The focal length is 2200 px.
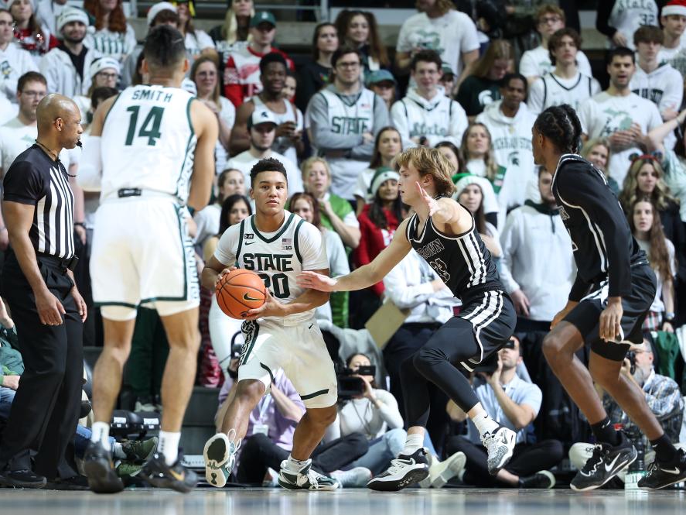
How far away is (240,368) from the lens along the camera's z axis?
560 inches

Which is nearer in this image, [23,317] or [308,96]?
[23,317]

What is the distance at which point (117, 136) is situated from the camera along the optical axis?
38.7 ft

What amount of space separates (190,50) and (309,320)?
11.2m

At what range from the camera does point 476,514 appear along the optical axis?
856 cm

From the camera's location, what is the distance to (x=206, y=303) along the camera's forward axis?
19689 millimetres

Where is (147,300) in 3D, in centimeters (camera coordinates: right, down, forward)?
(-102, 23, 1146)

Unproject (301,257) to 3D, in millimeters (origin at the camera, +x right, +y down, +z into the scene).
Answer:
(-277, 0, 14602)

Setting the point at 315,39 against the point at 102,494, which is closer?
the point at 102,494

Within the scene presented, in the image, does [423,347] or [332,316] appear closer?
[423,347]

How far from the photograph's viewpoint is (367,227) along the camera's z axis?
20.8 m

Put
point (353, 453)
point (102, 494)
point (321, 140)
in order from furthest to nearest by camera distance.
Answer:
point (321, 140) > point (353, 453) > point (102, 494)

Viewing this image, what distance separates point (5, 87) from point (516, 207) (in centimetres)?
552

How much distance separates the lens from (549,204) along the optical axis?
2148 cm

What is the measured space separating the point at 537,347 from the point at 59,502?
36.2 feet

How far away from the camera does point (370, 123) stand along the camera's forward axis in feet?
78.1

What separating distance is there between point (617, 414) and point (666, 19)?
10.0 meters

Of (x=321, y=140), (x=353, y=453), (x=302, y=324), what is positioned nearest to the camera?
(x=302, y=324)

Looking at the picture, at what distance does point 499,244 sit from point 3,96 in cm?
509

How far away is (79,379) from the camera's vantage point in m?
13.6

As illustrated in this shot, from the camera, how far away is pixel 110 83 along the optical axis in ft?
73.9

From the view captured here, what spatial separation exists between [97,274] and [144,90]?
1.08m

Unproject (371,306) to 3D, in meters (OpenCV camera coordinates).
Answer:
(0.27, 0.47, 21.06)
